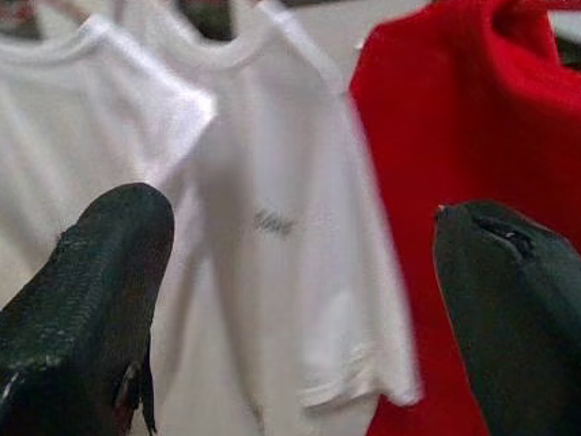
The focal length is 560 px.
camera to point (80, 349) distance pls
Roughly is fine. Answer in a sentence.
From where the picture was taken, point (80, 349) is about 6cm away.
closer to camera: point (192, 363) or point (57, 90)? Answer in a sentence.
Of point (57, 90) and point (192, 363), the one nearer the lens is point (57, 90).
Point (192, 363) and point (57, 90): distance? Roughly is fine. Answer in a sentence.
Measured in 3D, the distance from point (192, 363) to point (57, 90) is 30cm.
